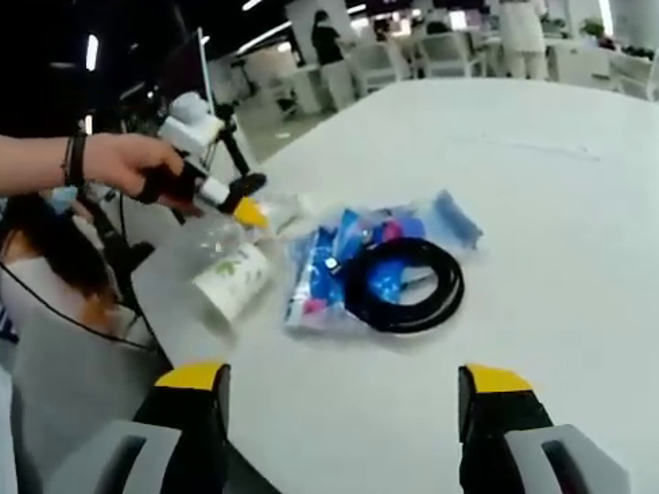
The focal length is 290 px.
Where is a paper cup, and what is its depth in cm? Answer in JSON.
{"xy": [229, 283], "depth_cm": 28.2}
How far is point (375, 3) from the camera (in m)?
2.606
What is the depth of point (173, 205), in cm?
32.7
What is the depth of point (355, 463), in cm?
15.4
